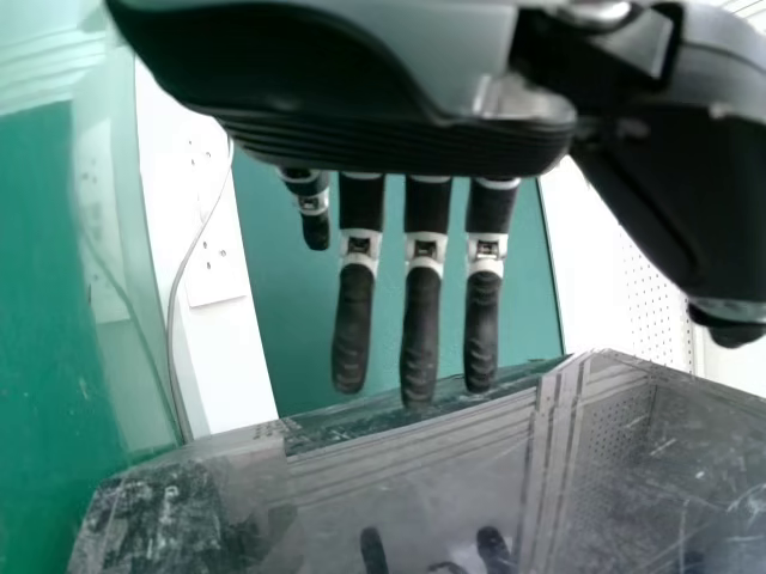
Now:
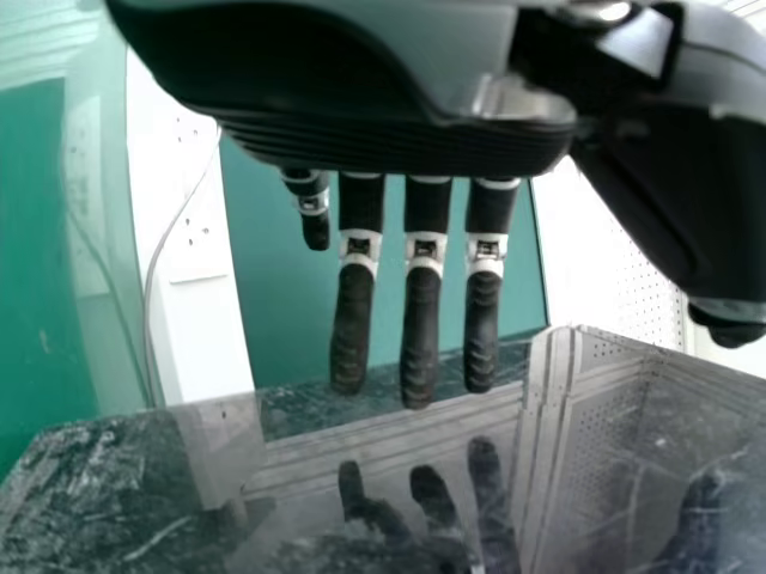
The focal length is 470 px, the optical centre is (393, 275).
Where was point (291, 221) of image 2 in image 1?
hidden
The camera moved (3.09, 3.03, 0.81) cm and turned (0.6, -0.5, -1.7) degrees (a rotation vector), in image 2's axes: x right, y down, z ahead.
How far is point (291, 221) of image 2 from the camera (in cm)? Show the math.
Same point in image 1: hidden, so can't triangulate
Estimated depth ≈ 66.5 cm
